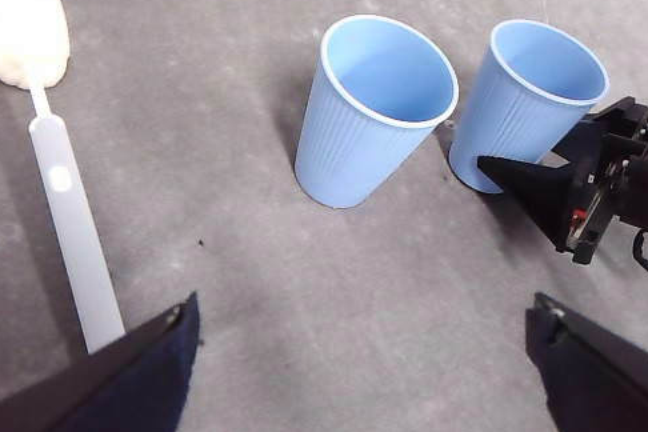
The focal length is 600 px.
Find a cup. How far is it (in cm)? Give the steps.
Pixel: (386, 86)
Edges: (295, 165), (424, 36)
Apparent size = √((424 − 295)² + (165 − 36)²) = 182 px
Physical size ≈ 11.7 cm
Depth = focal length × physical size ÷ apparent size = 600 × 11.7 ÷ 182 = 38.6 cm
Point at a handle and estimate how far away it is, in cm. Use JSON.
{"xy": [83, 256], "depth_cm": 31.5}
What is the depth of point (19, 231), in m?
0.329
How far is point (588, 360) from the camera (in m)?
0.104
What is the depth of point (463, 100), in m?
0.521
